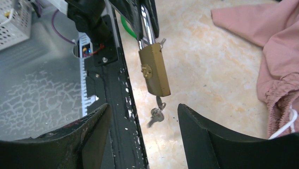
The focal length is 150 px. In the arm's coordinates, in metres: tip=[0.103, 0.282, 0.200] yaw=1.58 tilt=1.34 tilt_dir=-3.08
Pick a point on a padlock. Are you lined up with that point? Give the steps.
Padlock: pixel (153, 70)
Where the gripper would land if lowered vertically: (166, 136)
Error right in the picture ≈ 0.012 m, ignoring height (the point only appears left of the landing spot because of the viewpoint)
Error up in the picture ≈ 0.029 m
Picture right, in the arm's axes = (cos(yaw), sin(yaw)) = (cos(1.58), sin(1.58)) = (-0.009, 1.000)
Picture up, in the arm's axes = (-sin(yaw), cos(yaw)) = (-1.000, -0.009)
Move = error right · picture right + error up · picture up = 0.012 · (-0.009, 1.000) + 0.029 · (-1.000, -0.009) = (-0.029, 0.012) m
New position = tip + move = (0.103, 0.282) + (-0.029, 0.012) = (0.074, 0.294) m
Length of the move = √((-0.029)² + 0.012²) = 0.031 m
Lined up (within 0.02 m)? 0.031 ≥ 0.02, so no
